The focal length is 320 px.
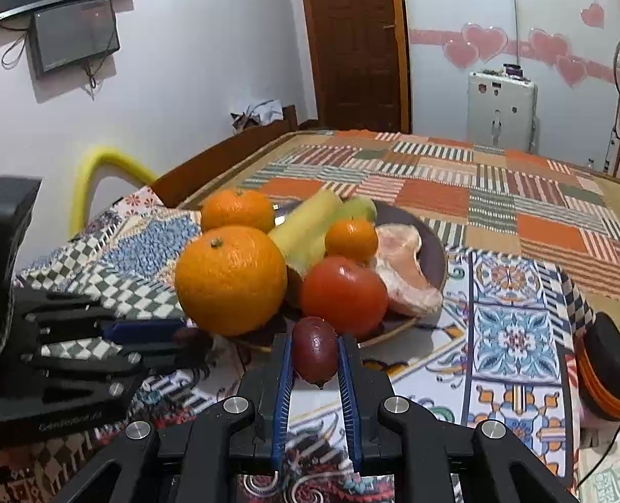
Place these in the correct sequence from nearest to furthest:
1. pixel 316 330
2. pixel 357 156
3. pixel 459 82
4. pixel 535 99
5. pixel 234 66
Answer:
pixel 316 330 < pixel 357 156 < pixel 535 99 < pixel 459 82 < pixel 234 66

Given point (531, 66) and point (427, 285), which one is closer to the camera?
point (427, 285)

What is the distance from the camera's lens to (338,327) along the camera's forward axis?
0.538 ft

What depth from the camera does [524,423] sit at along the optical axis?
0.130 m

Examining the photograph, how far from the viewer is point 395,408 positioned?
7.4 cm

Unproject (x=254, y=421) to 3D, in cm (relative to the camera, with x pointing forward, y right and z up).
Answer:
(7.4, -1.5, -4.5)

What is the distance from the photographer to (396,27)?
154.4cm

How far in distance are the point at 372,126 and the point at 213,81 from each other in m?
1.462

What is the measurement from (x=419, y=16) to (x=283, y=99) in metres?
1.295

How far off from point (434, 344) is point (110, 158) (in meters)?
1.451

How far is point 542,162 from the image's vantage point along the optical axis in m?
0.931

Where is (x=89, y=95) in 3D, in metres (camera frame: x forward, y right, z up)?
(1.004, -0.942, 0.689)

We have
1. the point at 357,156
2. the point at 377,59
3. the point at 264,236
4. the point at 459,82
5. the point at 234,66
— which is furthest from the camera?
the point at 377,59

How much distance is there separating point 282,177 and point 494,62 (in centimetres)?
157.2

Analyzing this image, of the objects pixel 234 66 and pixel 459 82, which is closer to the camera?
pixel 459 82

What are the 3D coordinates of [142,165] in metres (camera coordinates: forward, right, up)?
(1.358, -0.812, 0.427)

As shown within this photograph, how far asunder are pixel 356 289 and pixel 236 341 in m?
0.079

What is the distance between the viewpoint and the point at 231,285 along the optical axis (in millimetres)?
156

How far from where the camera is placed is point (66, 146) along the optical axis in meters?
0.972

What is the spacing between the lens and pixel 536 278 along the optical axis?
0.726 feet

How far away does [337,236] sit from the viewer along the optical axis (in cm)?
19.6

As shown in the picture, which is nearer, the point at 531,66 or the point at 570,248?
the point at 570,248

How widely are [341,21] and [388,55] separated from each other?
0.500 metres
